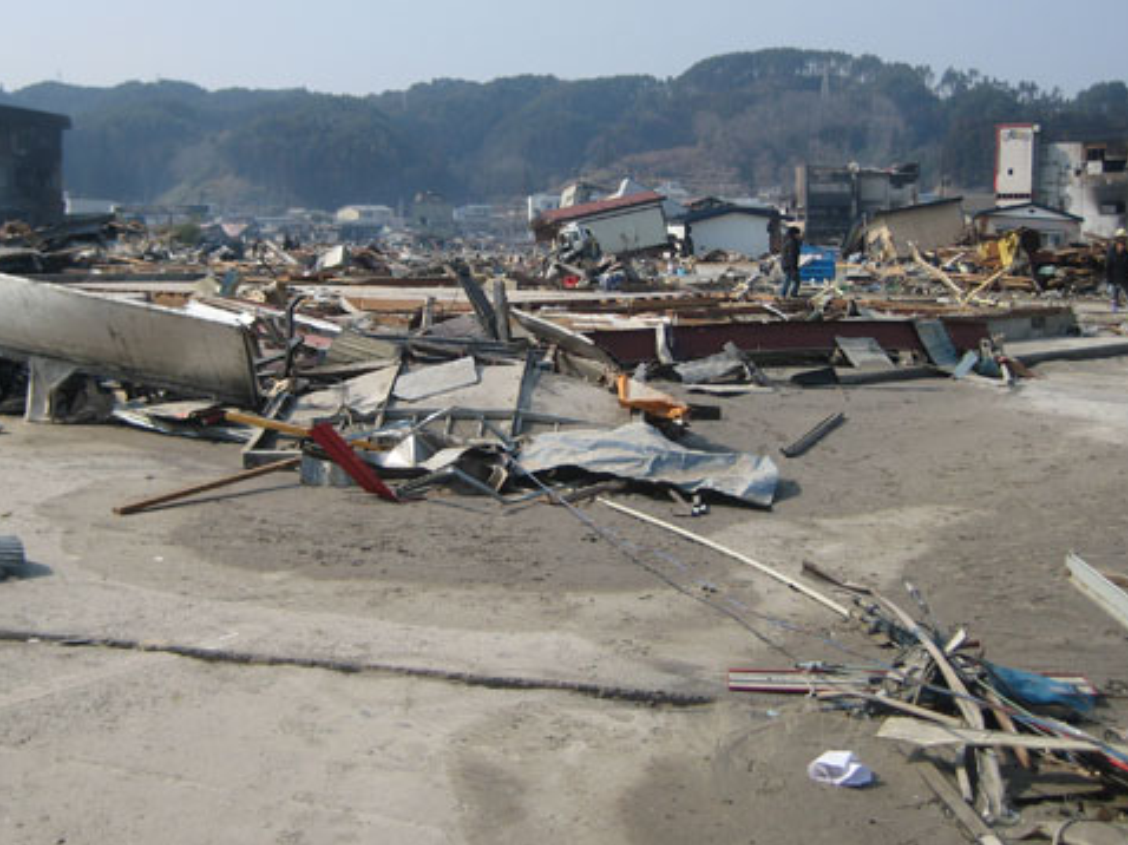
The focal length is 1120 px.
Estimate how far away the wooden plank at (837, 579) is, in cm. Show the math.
Edge pixels: (801, 563), (873, 595)
True size: about 41.3 cm
Apparent size = sqrt((873 - 801)^2 + (595 - 563)^2) = 79 px
Distance from the camera = focal length * true size / apparent size = 1120 * 41.3 / 79 = 585.5 cm
